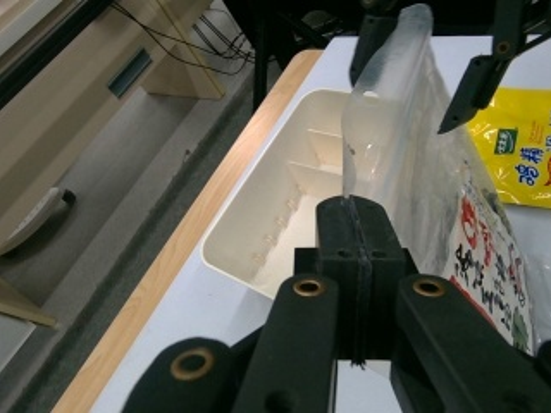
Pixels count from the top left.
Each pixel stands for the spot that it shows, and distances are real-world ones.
d(the spot at pixel column 395, row 246, the spot at pixel column 503, row 184) ... 1.1 feet
the spot at pixel column 395, row 246 depth estimate ... 0.3 feet
distant one of the spot at pixel column 14, row 391, the spot at pixel column 297, row 47 ... the spot at pixel column 297, row 47
the spot at pixel column 503, row 184 camera distance ... 1.2 feet
estimated depth of the spot at pixel column 298, row 205 ... 1.5 feet
the spot at pixel column 207, row 64-the spot at pixel column 105, row 317 closer to camera ... the spot at pixel column 105, row 317
